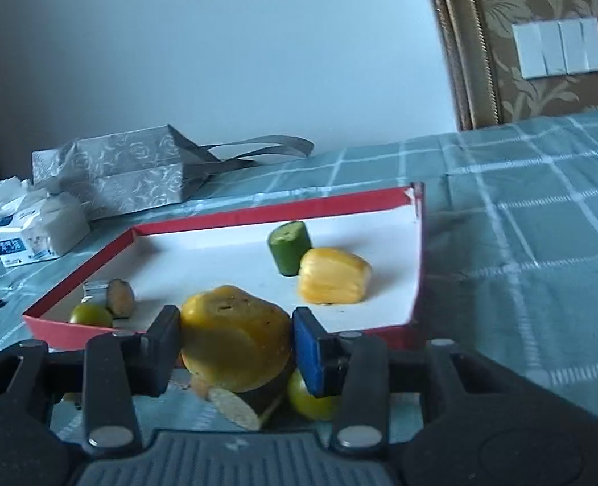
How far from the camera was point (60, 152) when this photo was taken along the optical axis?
600mm

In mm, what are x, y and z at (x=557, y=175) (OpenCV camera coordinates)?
(272, -63, 377)

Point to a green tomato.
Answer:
(310,397)

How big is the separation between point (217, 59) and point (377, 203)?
56.5 cm

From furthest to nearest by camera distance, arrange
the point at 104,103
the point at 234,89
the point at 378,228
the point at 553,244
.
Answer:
the point at 104,103, the point at 234,89, the point at 378,228, the point at 553,244

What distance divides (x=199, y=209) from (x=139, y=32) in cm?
50.1

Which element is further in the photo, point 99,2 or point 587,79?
point 99,2

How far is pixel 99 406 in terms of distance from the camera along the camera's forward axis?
6.2 centimetres

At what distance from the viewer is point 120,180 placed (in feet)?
1.944

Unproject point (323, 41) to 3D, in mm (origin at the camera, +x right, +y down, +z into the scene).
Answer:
(54, -366, 715)

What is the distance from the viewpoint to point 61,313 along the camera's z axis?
1.120 ft

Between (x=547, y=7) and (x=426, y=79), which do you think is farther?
(x=426, y=79)

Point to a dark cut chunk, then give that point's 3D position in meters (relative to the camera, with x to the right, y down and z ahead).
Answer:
(250, 403), at (-0.021, 0.078, 0.193)

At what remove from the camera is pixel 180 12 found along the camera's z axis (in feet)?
2.429

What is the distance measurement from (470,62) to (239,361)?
648mm

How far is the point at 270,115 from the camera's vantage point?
0.805 meters

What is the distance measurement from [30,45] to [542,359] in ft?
3.866

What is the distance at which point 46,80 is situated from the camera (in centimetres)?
87.5

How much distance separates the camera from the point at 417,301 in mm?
223
